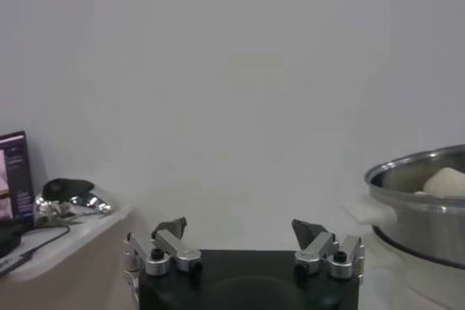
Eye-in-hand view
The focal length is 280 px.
How much length does the handle at pixel (370, 212) have? No need to be exact.
around 6 cm
Compute the depth of the handle at pixel (370, 212) in camera coordinates. No need to be exact.
around 34 cm
